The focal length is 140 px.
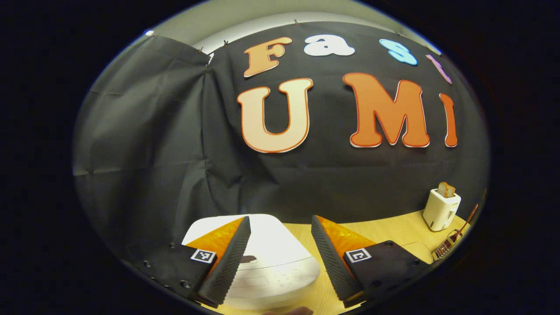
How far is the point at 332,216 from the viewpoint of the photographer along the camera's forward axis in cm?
29.4

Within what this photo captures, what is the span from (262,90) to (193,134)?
37.8 centimetres

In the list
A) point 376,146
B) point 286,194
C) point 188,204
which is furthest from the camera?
point 188,204

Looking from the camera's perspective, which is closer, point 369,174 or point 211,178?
point 369,174

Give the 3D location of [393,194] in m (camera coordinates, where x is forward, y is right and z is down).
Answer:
(0.226, 0.253, 0.088)

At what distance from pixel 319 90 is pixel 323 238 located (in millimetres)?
319

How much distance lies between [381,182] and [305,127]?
219 mm

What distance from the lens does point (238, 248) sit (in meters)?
0.090

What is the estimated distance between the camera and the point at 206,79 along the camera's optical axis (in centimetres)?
49.8

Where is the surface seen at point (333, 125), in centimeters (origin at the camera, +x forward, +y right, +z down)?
(27.0, 11.3, -8.2)

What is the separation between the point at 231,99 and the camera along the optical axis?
1.369 feet

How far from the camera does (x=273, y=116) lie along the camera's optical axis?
33.2 cm

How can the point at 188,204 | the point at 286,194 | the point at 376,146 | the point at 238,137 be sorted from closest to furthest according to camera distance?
1. the point at 376,146
2. the point at 286,194
3. the point at 238,137
4. the point at 188,204

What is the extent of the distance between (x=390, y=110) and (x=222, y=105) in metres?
0.528

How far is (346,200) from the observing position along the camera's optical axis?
276 millimetres

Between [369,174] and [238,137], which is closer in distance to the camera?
[369,174]

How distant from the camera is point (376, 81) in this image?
218 mm

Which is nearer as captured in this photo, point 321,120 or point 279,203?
point 321,120

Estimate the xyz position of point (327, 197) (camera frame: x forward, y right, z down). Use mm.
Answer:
(294, 107, 96)

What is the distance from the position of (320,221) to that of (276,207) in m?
0.244

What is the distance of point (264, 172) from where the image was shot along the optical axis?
361 mm

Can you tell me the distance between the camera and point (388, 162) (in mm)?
228

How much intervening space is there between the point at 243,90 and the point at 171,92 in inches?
16.48
